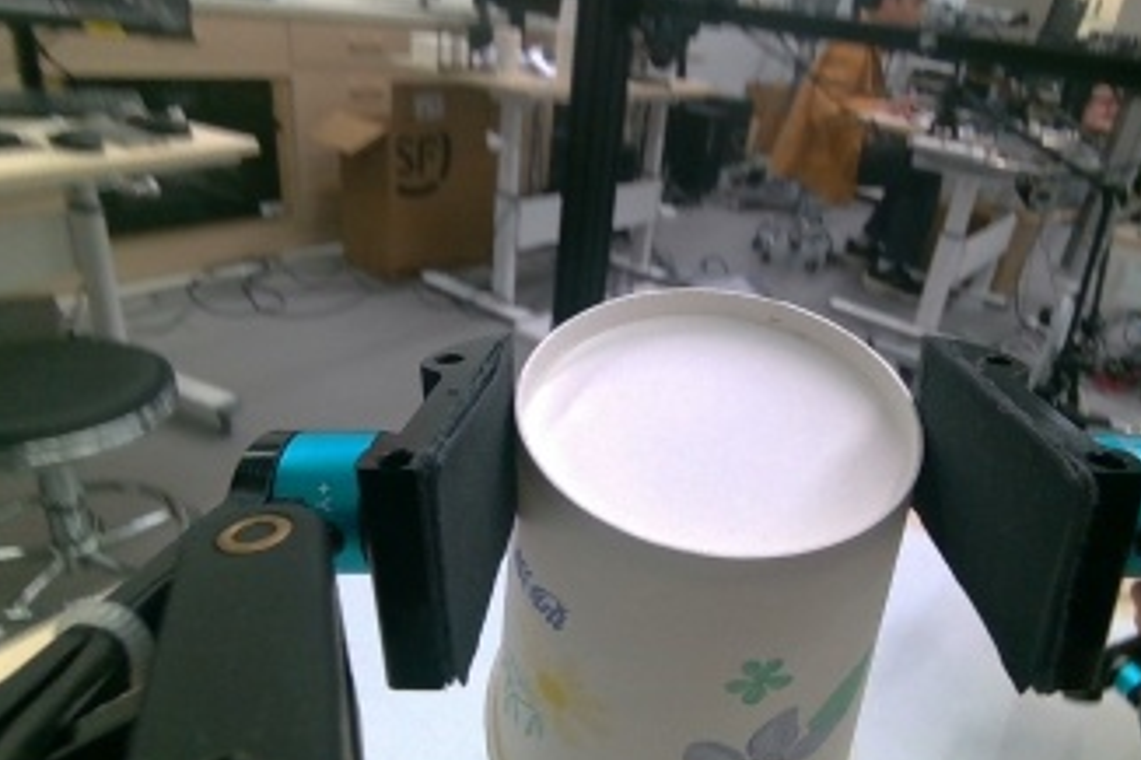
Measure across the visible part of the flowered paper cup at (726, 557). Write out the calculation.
Physical size ≈ 4.5 cm
Endpoints: (515, 537), (891, 574)
Size in pixels = sqrt((891 - 515)^2 + (574 - 537)^2) = 378 px
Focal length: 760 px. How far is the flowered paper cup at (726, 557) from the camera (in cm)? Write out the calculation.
Distance from the camera = focal length * physical size / size in pixels = 760 * 4.5 / 378 = 9.0 cm
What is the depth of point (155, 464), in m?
1.545
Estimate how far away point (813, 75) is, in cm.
277.3
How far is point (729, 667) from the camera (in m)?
0.083
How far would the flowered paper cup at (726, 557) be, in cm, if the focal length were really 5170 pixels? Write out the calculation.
Distance from the camera = focal length * physical size / size in pixels = 5170 * 4.5 / 378 = 61.5 cm
